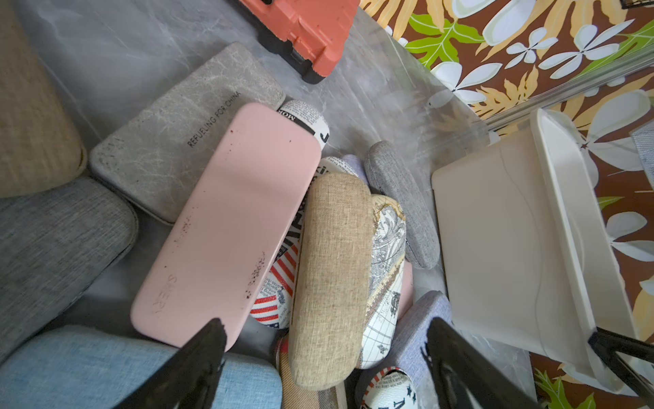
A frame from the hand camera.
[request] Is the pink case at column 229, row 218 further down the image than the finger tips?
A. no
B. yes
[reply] A. no
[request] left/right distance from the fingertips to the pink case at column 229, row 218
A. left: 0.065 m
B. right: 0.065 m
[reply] A. left: 0.065 m
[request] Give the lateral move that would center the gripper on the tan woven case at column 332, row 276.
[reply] Right: 0.005 m.
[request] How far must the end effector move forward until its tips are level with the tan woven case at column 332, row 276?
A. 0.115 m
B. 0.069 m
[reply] B. 0.069 m
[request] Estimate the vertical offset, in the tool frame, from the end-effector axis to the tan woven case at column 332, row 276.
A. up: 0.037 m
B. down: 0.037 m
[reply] B. down: 0.037 m
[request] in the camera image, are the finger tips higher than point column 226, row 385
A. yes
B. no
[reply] A. yes
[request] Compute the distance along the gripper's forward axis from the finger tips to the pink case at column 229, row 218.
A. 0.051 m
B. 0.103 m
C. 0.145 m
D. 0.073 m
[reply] D. 0.073 m
